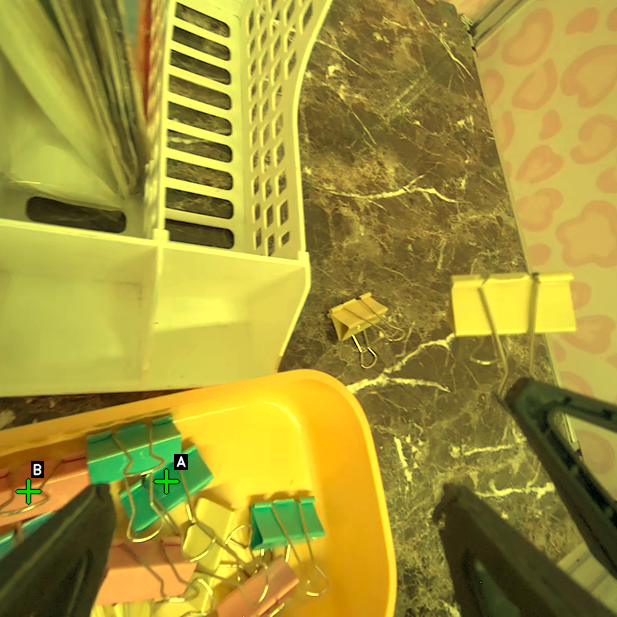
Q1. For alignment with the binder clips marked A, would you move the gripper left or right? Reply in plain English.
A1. To bring the tool in line with the binder clips marked A, nudge it left.

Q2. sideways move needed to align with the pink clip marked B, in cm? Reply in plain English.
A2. The side offset from the fingertips to the pink clip marked B works out to 12.2 cm left.

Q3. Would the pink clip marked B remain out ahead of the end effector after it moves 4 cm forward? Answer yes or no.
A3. yes

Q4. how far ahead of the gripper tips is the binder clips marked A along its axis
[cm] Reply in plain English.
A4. The fingertips would come level with the binder clips marked A after a forward move of 7.9 cm.

